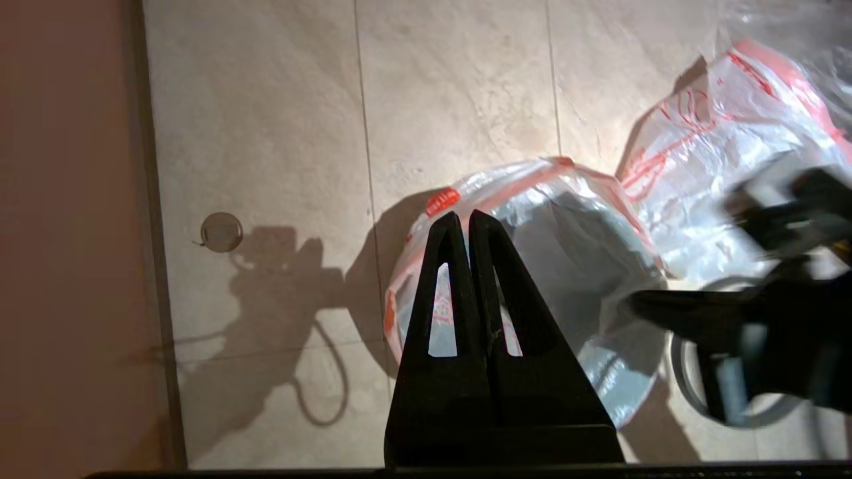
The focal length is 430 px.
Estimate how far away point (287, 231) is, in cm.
60.5
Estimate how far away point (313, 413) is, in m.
0.61
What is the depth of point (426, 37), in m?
0.62
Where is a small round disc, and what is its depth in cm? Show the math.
Pixel: (221, 232)
Endpoints: (201, 223), (241, 241)
Apparent span = √((241 − 201)² + (241 − 223)²) = 44 px
Real span ≈ 5.8 cm
Depth = focal length × real span / apparent span = 430 × 5.8 / 44 = 56.7 cm
